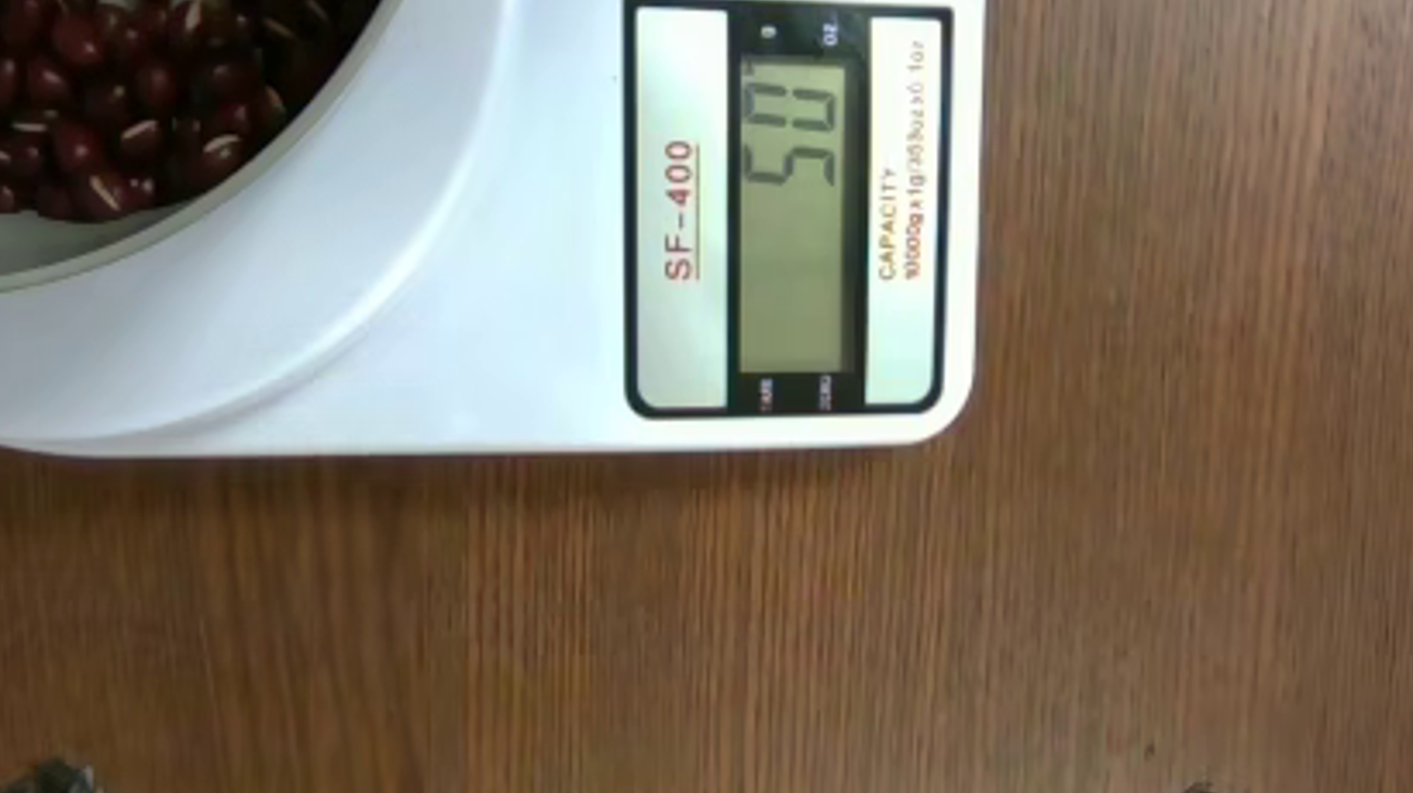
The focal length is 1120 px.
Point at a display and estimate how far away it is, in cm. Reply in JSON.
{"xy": [794, 308], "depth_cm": 19.1}
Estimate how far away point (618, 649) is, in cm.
21.6
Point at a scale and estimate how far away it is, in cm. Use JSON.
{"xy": [594, 236], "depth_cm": 18.3}
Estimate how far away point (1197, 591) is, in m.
0.221
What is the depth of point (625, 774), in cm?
21.9
